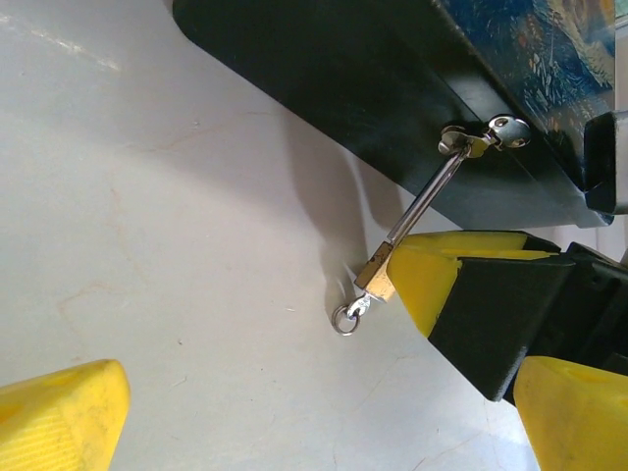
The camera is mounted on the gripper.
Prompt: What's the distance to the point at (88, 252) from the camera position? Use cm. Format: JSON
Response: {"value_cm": 12.6}

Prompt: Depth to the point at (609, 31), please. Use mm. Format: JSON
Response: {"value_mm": 252}

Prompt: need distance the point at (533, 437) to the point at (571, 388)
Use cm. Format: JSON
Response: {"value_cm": 2.1}

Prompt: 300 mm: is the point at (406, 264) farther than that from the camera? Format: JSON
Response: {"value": false}

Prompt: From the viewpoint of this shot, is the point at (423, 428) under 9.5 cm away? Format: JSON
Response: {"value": false}

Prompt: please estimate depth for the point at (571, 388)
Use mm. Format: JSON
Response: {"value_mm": 75}

